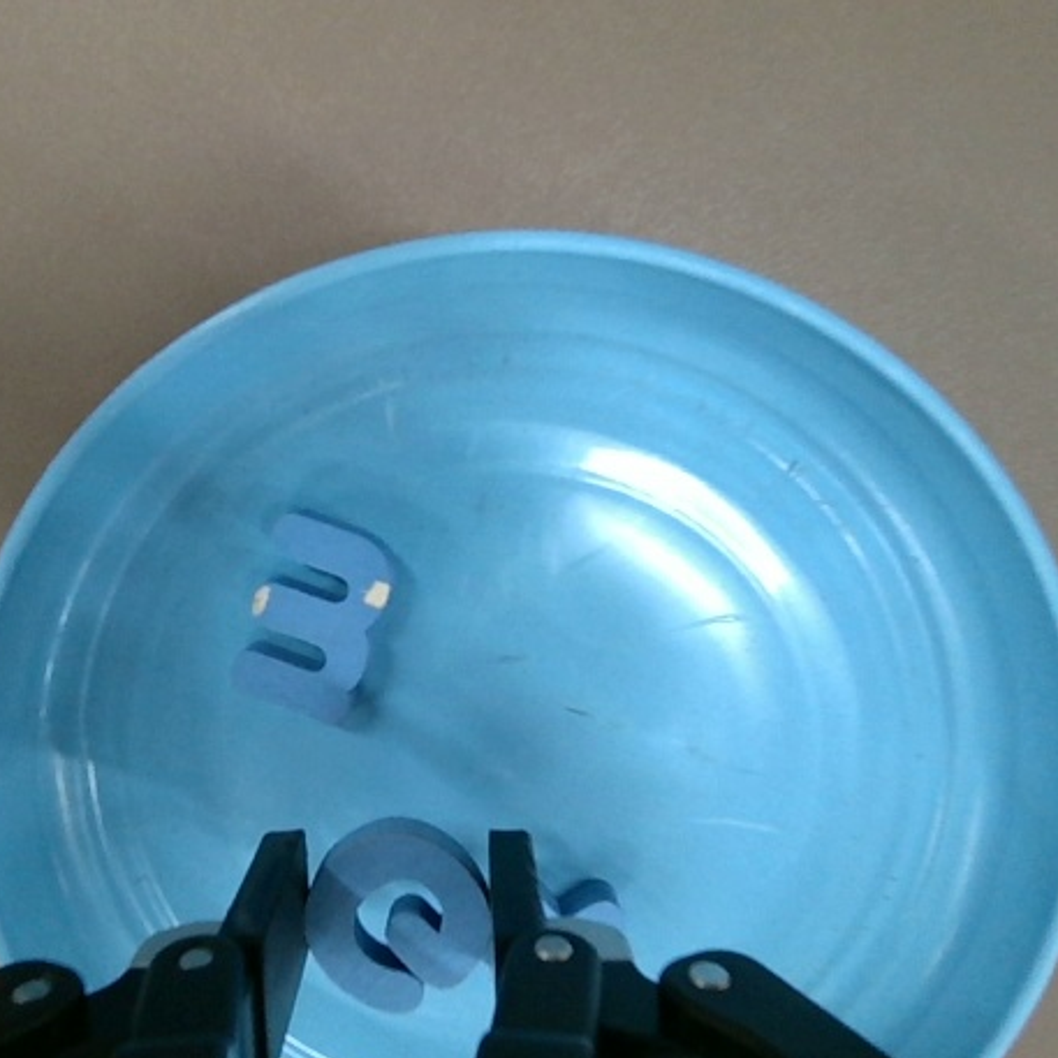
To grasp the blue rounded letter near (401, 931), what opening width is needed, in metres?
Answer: I'd put it at 0.030 metres.
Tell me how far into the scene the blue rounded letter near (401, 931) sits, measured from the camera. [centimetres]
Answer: Roughly 14.7 centimetres from the viewpoint.
